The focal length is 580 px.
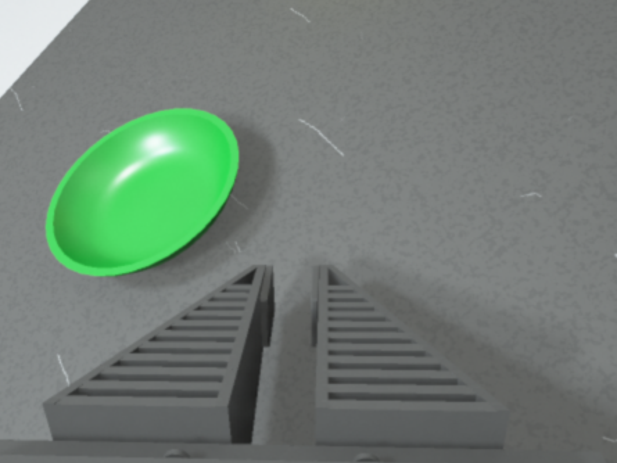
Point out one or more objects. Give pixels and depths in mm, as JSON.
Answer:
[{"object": "bowl", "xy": [143, 193], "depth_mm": 236}]

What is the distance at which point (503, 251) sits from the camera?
17.7 centimetres

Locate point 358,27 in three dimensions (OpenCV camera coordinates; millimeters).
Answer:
(23, -92, 265)

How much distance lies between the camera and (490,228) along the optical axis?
18.3 centimetres

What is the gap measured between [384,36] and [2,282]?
19.2 cm

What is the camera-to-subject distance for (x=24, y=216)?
0.258 meters

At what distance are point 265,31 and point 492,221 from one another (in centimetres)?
15.9

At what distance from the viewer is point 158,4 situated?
0.335 m

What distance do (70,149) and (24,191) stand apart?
2.9 cm

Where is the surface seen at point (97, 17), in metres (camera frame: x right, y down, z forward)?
(-0.126, -0.128, 0.349)

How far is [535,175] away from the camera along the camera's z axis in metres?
0.190

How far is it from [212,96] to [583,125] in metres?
0.155

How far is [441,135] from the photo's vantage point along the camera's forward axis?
212mm

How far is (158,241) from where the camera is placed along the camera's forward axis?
0.218 meters

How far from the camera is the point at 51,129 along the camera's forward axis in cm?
29.3
